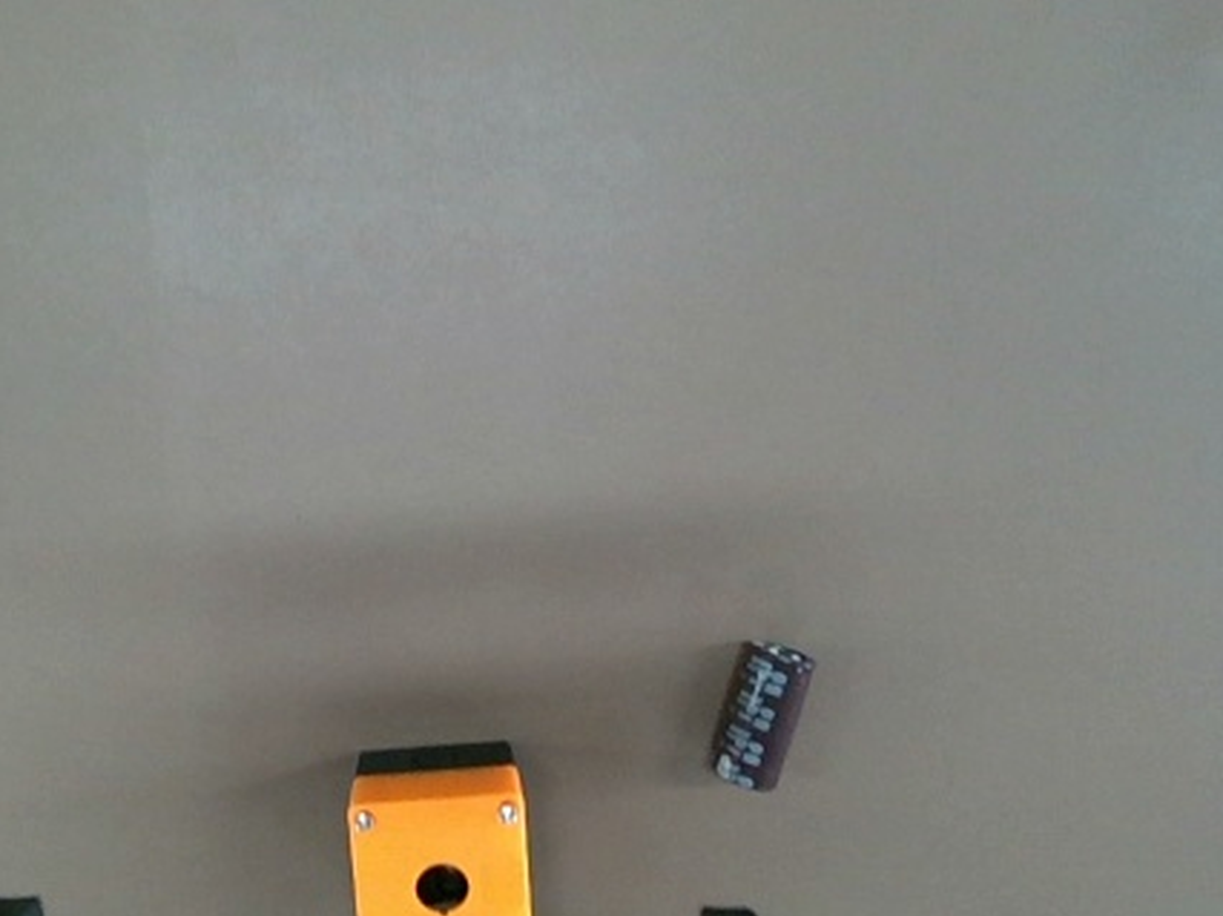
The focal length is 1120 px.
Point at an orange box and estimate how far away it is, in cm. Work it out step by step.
Position in the image: (437, 825)
Edges: (354, 867), (525, 854)
Size in pixels = sqrt((525 - 354)**2 + (867 - 854)**2) = 171 px
Actual size ~ 7.1 cm
Depth = focal length * actual size / size in pixels = 1120 * 7.1 / 171 = 46.5 cm
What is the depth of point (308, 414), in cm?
48.2
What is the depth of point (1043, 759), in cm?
52.1
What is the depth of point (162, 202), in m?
0.464
